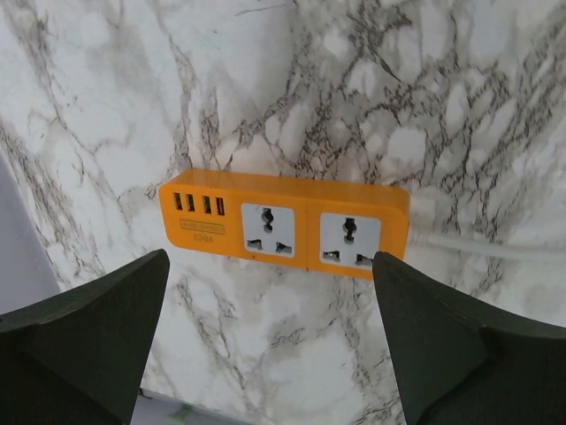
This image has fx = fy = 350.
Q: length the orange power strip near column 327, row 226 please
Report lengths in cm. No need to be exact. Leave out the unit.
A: 16
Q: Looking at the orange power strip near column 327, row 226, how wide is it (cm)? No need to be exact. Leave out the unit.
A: 6
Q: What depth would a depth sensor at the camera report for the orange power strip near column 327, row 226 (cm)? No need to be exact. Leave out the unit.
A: 20
